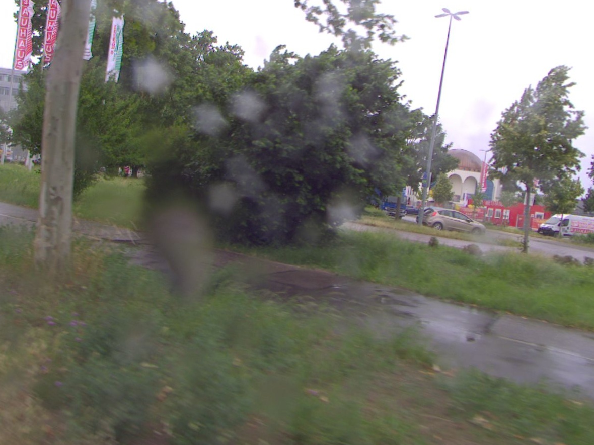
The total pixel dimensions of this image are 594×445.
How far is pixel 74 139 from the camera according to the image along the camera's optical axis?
5.00 m

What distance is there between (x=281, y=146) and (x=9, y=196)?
11.6 m

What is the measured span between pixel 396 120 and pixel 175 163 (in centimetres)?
598

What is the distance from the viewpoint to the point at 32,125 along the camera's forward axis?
53.2ft

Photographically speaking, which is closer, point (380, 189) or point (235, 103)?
point (235, 103)

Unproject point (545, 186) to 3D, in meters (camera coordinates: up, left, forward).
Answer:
(1.12, -8.07, 16.41)

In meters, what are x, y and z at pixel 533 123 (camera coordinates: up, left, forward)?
(3.01, -7.45, 15.82)

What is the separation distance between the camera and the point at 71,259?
5034mm

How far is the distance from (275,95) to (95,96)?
379 inches

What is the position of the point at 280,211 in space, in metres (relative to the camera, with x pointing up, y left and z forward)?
(0.24, 0.37, 11.00)

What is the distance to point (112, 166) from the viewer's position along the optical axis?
60.1 ft

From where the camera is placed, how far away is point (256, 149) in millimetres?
10606

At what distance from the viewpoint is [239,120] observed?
1164cm

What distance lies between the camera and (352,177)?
1105 cm

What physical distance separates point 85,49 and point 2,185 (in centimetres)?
1588

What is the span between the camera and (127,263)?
5.84m

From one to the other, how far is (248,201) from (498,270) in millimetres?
6271

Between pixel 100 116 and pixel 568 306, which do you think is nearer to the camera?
pixel 568 306

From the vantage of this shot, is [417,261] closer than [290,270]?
No

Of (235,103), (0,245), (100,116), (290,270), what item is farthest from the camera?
(100,116)

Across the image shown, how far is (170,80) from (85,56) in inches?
729

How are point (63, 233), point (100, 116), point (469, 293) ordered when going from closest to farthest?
point (63, 233)
point (469, 293)
point (100, 116)

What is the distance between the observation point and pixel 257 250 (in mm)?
11285
